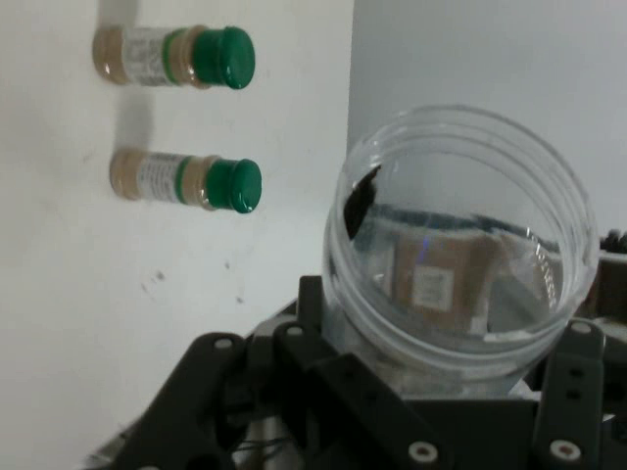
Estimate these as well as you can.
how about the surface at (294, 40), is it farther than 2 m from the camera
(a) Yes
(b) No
(b)
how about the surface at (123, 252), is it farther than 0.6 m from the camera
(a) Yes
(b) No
(b)
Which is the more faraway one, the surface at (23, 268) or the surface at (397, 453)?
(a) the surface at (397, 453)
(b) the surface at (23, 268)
(b)
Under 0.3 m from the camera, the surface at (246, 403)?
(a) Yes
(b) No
(a)
